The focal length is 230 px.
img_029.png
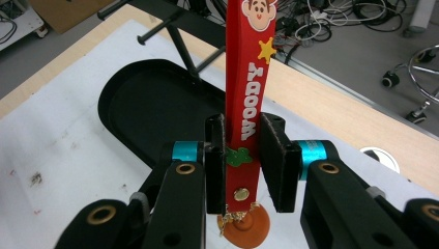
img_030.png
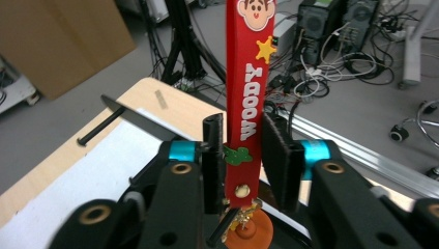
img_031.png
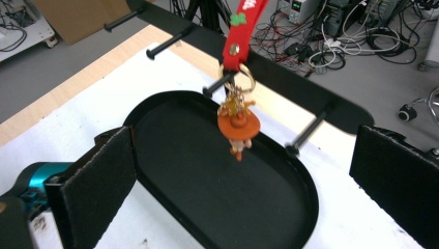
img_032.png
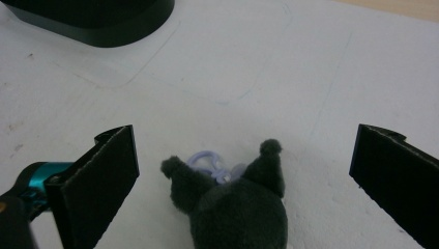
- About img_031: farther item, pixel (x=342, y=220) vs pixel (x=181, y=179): Pixel (x=181, y=179)
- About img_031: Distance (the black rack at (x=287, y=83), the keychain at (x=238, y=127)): 6.8 cm
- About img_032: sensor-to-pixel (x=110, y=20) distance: 31.6 cm
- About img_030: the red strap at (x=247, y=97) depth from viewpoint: 8.8 cm
